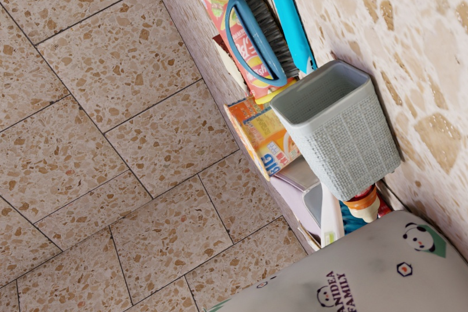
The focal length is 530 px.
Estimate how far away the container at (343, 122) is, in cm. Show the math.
Edge pixels: (305, 75), (375, 183)
Real span ≈ 13.4 cm
Span in pixels = √((375 − 305)² + (183 − 75)²) = 129 px
Depth = focal length × real span / span in pixels = 530 × 13.4 / 129 = 55.1 cm
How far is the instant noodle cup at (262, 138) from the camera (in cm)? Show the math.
Edge pixels: (240, 100), (284, 167)
Real span ≈ 13.6 cm
Span in pixels = √((284 − 240)² + (167 − 100)²) = 80 px
Depth = focal length × real span / span in pixels = 530 × 13.6 / 80 = 90.1 cm
